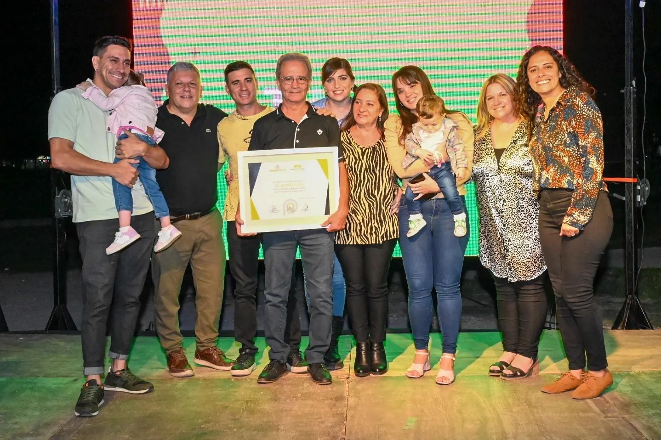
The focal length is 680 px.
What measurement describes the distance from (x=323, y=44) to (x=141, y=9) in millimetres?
1448

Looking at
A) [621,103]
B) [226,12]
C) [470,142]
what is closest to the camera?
[470,142]

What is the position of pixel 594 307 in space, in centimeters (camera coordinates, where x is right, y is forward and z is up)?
(140, 359, -46)

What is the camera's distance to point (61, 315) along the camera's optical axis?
525 cm

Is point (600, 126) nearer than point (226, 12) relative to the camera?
Yes

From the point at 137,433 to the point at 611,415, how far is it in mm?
2312

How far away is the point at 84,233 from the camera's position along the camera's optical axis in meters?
3.62

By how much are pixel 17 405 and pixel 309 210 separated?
1.91 metres

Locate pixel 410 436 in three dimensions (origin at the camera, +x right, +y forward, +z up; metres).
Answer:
(0.37, 3.15, -1.01)

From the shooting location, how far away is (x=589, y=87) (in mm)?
3727

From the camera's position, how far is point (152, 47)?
5.28 meters

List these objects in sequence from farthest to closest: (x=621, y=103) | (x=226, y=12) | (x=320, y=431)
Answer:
(x=621, y=103) → (x=226, y=12) → (x=320, y=431)

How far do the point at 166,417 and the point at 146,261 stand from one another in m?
0.88

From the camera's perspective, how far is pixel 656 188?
1984 cm

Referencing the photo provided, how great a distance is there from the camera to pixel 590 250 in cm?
349

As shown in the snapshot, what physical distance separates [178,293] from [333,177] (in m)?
1.26

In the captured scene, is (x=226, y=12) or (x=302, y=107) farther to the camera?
(x=226, y=12)

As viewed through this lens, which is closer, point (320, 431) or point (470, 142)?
point (320, 431)

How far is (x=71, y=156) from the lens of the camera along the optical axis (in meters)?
3.49

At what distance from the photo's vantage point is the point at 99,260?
3.60 m

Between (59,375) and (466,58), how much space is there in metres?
3.64

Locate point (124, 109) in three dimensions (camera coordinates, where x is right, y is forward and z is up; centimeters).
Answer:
(-110, 362, 59)

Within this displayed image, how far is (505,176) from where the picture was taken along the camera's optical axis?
3.82m
